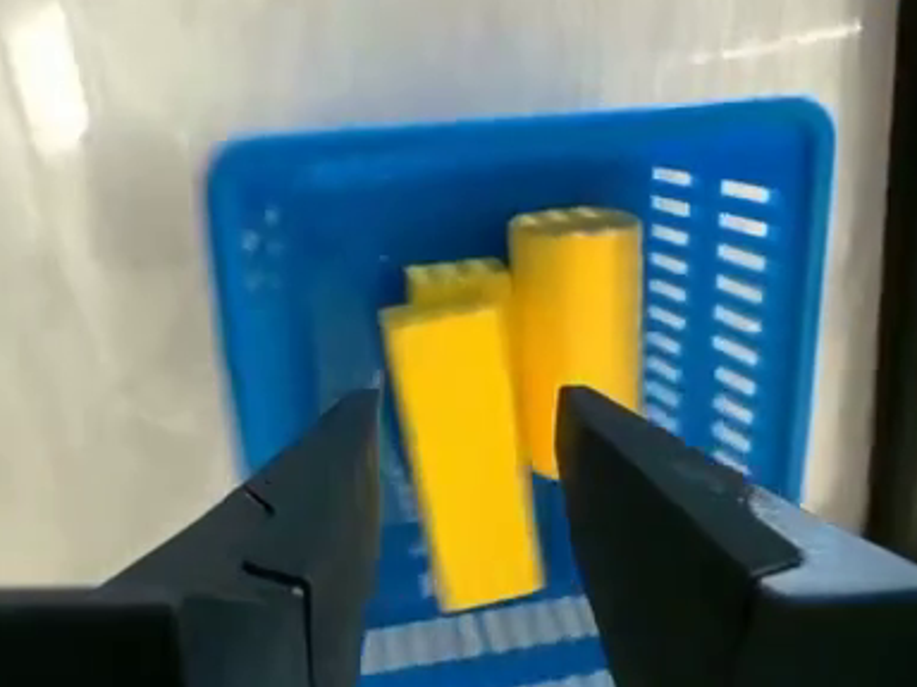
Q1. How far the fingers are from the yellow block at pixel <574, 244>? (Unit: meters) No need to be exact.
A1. 0.06 m in a straight line.

